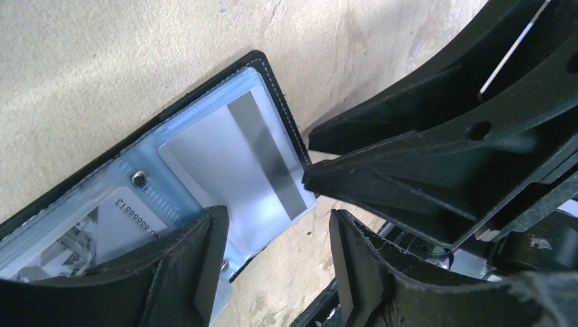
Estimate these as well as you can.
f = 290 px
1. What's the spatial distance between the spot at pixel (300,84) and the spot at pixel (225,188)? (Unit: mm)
74 millimetres
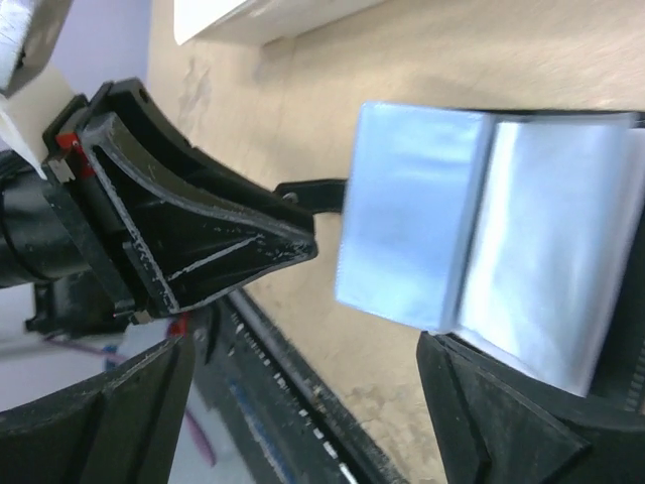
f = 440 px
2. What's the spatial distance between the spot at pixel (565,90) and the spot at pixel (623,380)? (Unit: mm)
106 millimetres
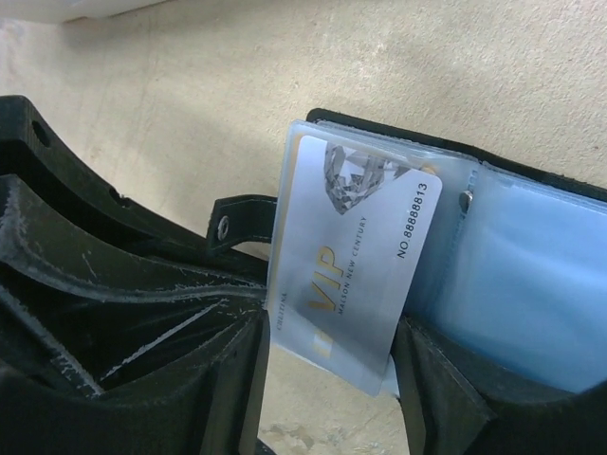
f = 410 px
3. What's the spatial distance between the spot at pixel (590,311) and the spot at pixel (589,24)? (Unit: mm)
81 millimetres
